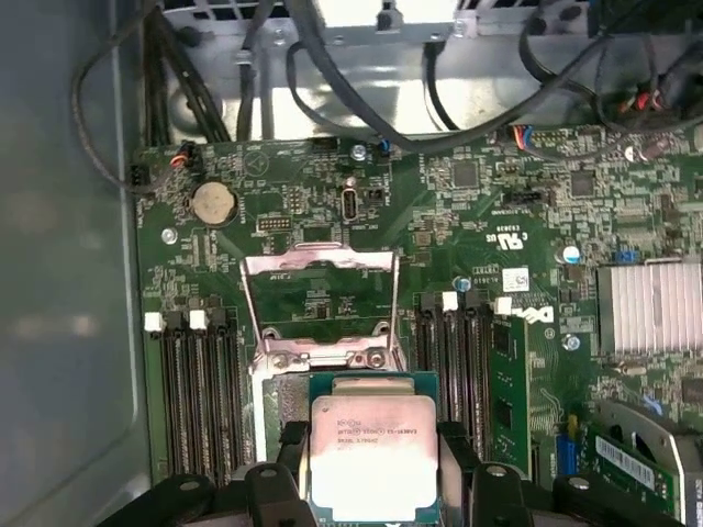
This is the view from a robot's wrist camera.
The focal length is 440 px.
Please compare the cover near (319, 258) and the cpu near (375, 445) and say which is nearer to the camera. The cpu sits closer.
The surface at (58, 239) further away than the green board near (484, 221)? No.
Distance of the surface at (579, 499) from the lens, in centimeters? Its depth is about 10.0 centimeters.
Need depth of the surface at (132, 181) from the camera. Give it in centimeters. It's about 20.3 centimeters away.
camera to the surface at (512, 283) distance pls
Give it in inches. Roughly 8.4 inches.
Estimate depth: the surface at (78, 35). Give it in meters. Somewhere near 0.175 meters.
